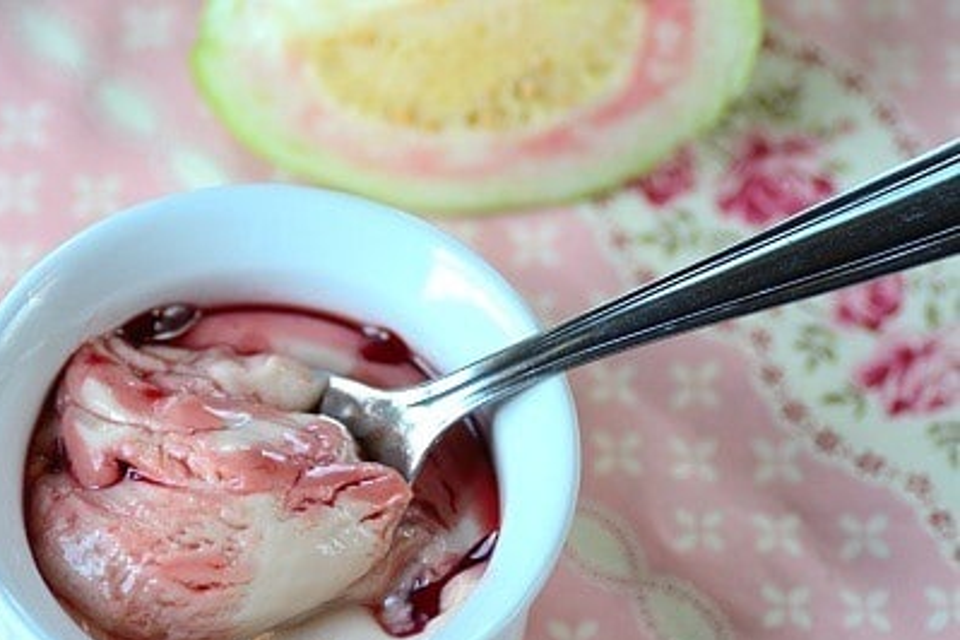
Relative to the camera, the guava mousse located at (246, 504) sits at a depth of 41.7 centimeters.
